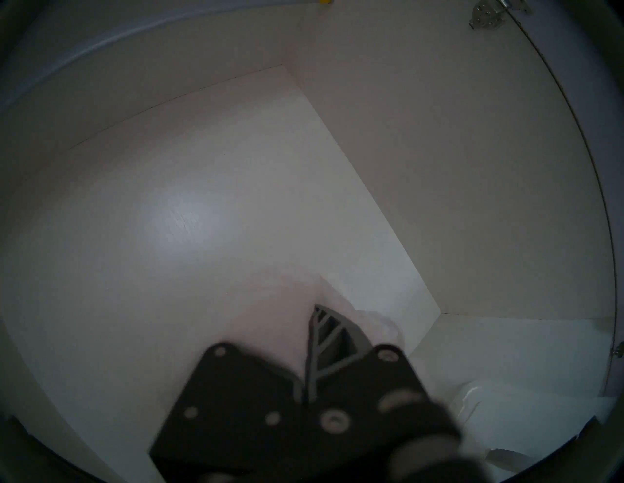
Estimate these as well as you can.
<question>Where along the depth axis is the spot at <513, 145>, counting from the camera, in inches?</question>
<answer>14.1</answer>
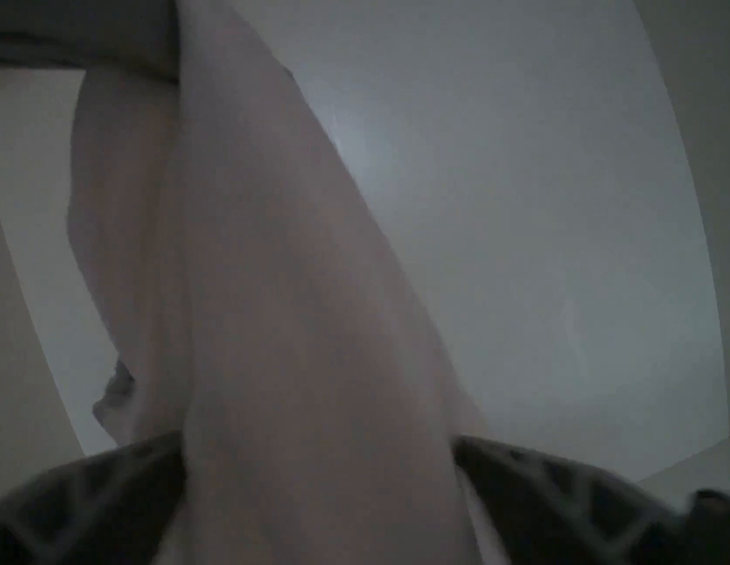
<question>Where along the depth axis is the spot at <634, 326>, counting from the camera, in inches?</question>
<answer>23.4</answer>
